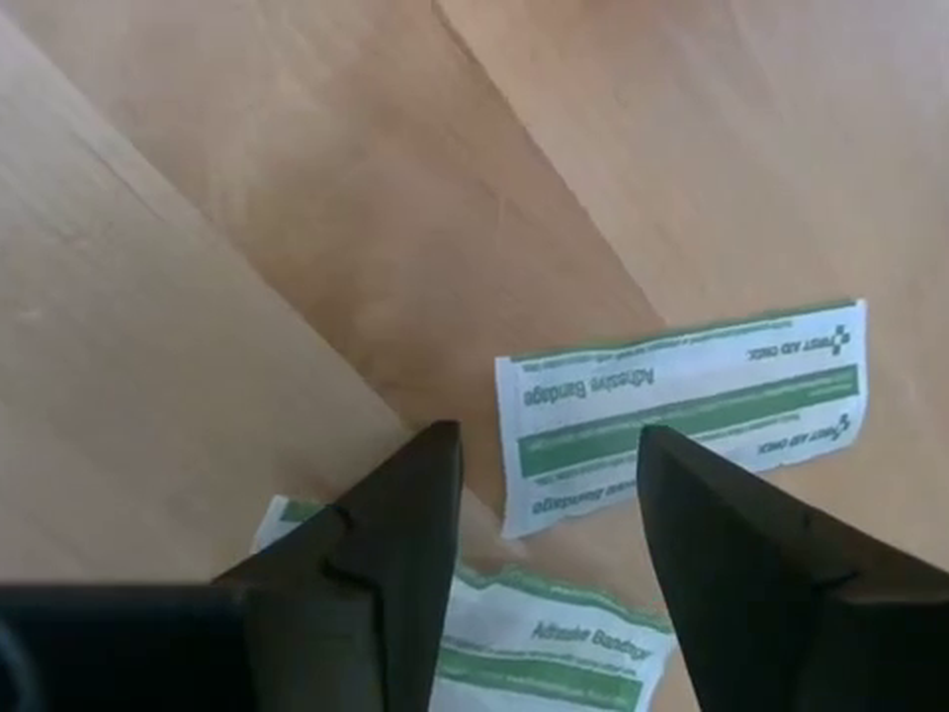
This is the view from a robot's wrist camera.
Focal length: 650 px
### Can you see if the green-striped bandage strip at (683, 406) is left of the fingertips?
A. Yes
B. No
B

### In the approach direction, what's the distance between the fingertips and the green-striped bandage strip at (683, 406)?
0.014m

